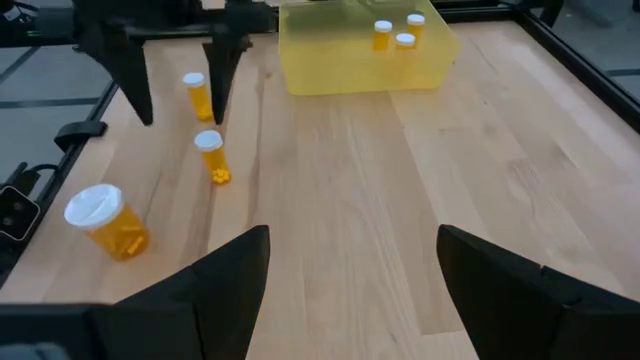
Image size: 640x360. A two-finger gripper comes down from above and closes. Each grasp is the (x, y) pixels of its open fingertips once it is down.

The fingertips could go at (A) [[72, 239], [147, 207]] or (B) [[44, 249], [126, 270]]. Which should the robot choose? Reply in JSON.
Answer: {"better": "A", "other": "slips"}

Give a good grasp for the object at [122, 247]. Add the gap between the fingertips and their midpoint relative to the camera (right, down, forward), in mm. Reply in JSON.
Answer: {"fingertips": [[75, 248], [144, 200]], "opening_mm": 67, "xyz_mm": [-194, 40, 295]}

